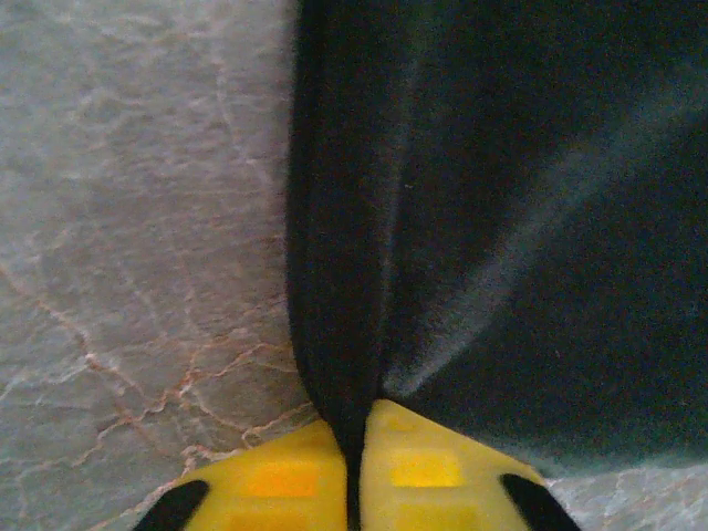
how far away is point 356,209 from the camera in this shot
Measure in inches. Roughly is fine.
3 inches
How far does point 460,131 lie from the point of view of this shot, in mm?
86 millimetres
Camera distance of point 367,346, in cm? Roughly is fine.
9 centimetres
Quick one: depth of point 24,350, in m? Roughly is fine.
0.07 metres
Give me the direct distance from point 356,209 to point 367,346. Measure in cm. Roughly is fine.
3 centimetres
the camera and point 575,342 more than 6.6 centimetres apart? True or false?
true
